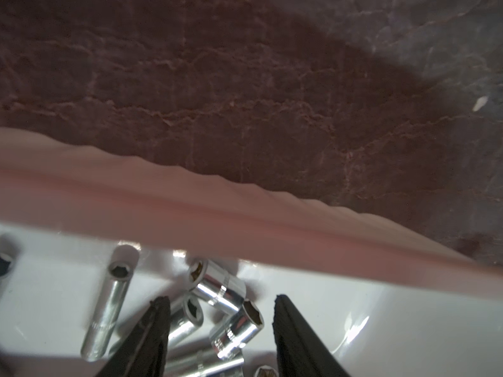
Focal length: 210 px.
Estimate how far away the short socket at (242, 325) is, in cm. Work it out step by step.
True span ≈ 3.0 cm
Endpoints: (214, 350), (259, 311)
Span in the image = √((259 − 214)² + (350 − 311)²) = 60 px
Depth = focal length × true span / span in the image = 210 × 3.0 / 60 = 10.5 cm
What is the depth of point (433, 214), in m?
0.120
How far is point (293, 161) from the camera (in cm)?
9.9
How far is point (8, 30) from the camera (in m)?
0.070
